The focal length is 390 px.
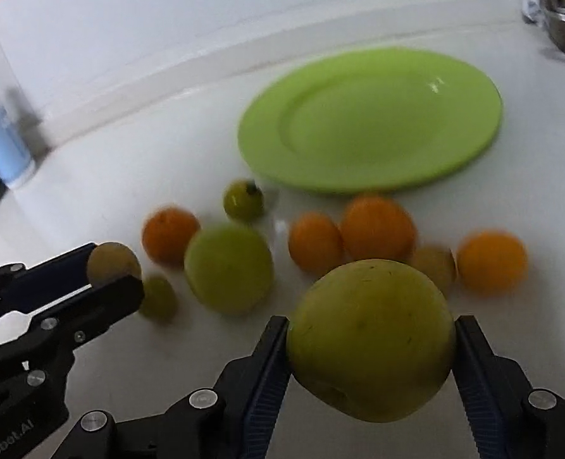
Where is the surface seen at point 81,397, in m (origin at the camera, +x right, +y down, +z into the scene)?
(-0.136, 0.106, 0.212)

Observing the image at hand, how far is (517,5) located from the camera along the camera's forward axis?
38.3cm

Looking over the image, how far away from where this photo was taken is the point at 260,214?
0.265 meters

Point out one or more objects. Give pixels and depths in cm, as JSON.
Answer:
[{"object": "brown fruit", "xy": [434, 265], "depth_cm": 17.9}, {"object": "green apple", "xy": [229, 269], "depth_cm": 19.7}, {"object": "large yellow-green apple", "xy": [371, 338], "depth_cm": 8.9}, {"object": "empty green plate", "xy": [370, 120], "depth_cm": 30.7}]

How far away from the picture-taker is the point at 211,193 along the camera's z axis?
0.308 metres

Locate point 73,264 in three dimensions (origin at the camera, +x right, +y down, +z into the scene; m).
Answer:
(-0.104, 0.017, 0.170)

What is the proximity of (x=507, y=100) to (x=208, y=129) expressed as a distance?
288 millimetres

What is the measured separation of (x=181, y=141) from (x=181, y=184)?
7.4 centimetres

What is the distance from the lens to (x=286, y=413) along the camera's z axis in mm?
174

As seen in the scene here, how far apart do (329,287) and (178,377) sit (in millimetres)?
142

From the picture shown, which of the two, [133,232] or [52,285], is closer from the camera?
[52,285]

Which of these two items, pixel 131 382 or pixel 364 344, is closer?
pixel 364 344

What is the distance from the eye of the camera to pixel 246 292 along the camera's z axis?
200 mm

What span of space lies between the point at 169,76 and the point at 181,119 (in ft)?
0.271

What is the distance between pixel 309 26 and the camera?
16.59 inches

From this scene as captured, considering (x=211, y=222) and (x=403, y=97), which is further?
(x=403, y=97)

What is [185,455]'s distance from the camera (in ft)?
0.206

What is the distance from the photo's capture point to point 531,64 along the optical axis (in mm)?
319
